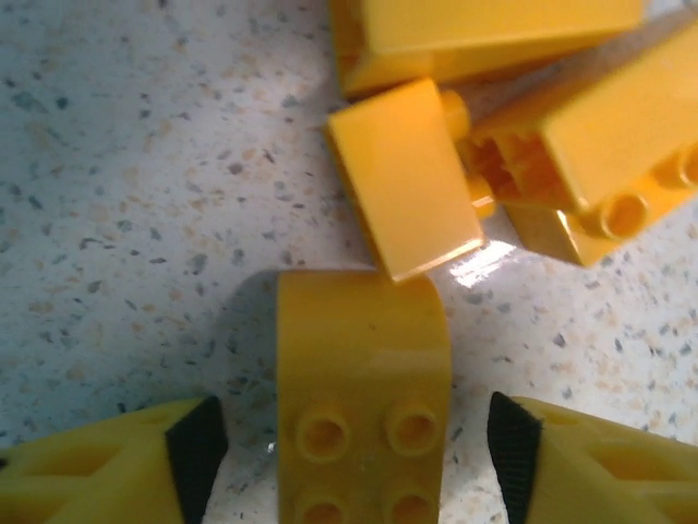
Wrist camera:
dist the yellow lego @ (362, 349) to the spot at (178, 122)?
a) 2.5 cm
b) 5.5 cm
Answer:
b)
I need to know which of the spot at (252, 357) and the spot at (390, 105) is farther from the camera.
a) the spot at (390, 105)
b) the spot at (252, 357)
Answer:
b)
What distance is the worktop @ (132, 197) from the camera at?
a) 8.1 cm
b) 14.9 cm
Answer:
a)
